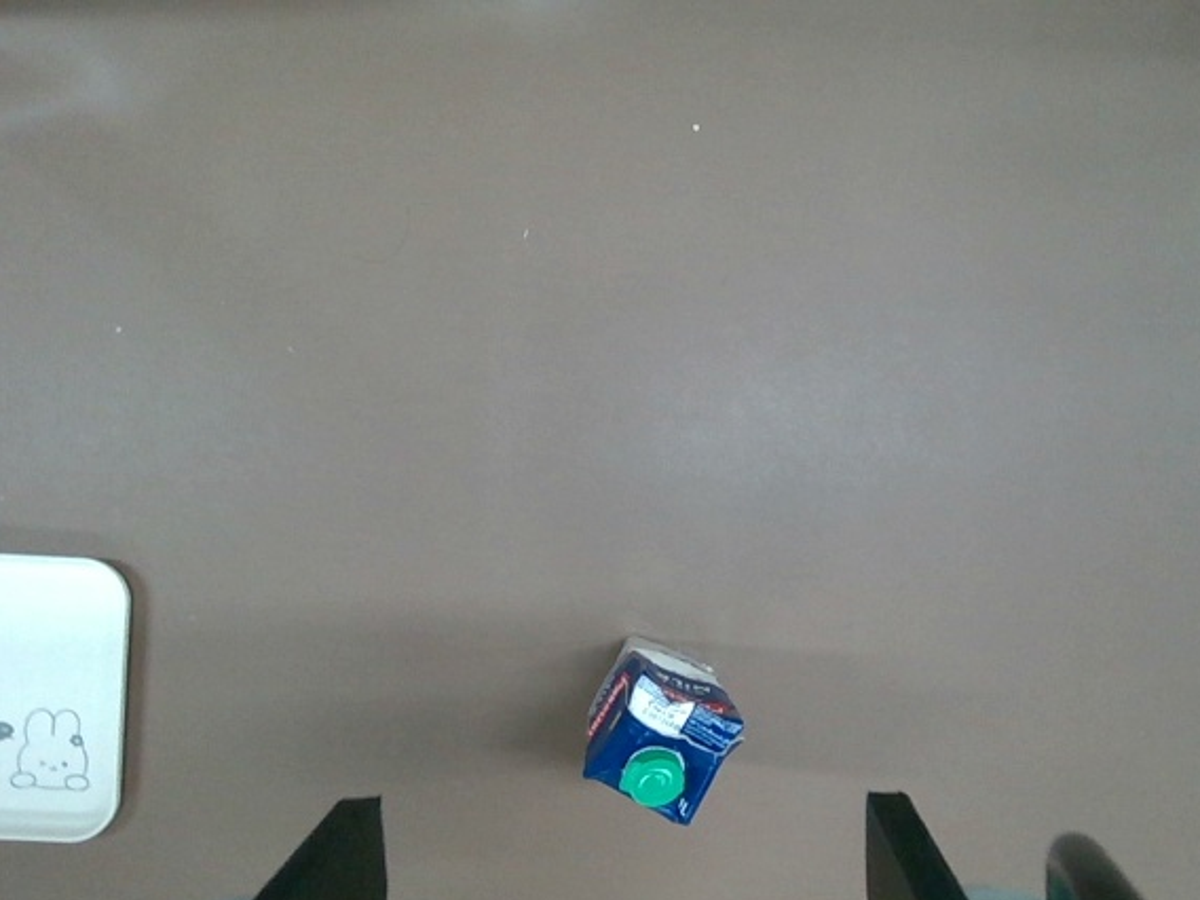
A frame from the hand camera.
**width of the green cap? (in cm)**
3.3 centimetres.

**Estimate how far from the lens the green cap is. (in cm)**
43.8 centimetres.

